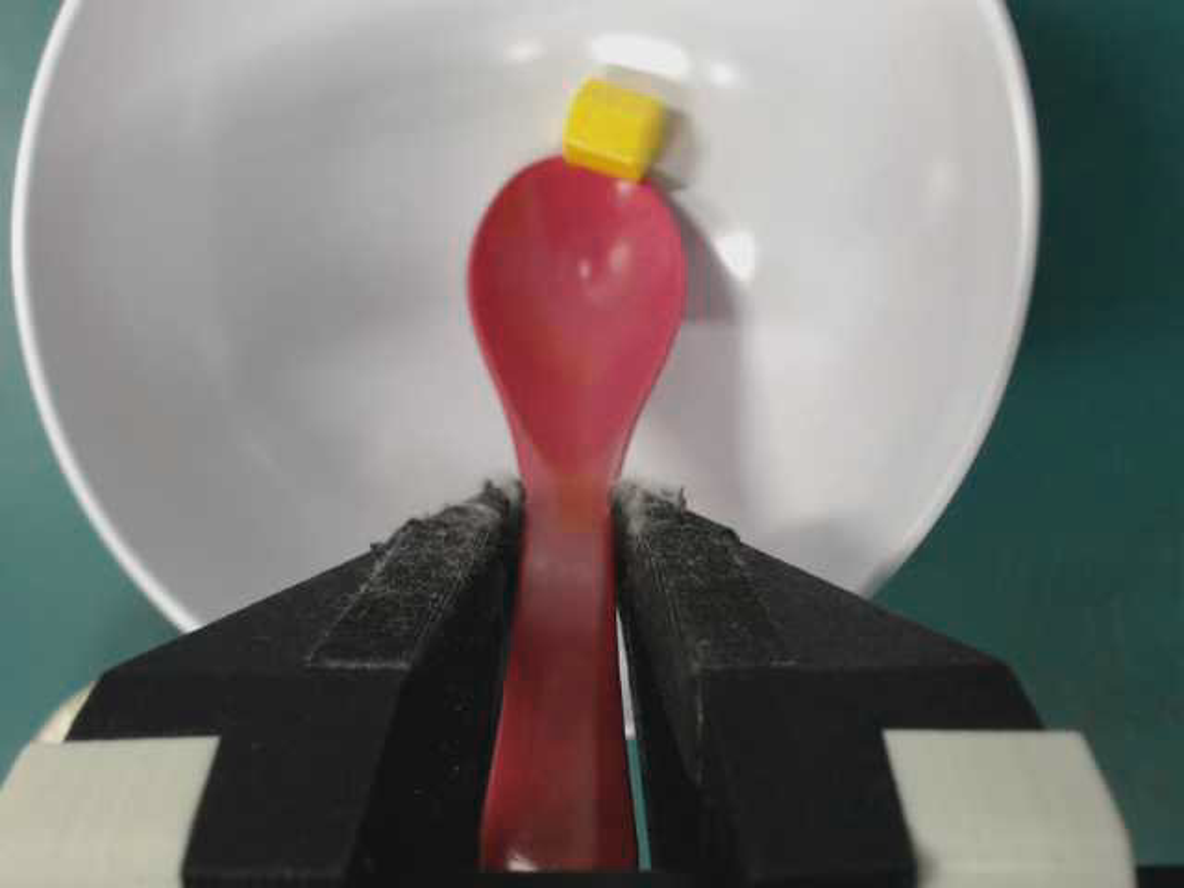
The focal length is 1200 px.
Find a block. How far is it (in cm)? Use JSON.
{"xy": [615, 126], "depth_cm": 21.0}
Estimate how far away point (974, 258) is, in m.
0.175
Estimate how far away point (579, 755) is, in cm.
14.6
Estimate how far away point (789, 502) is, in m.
0.198
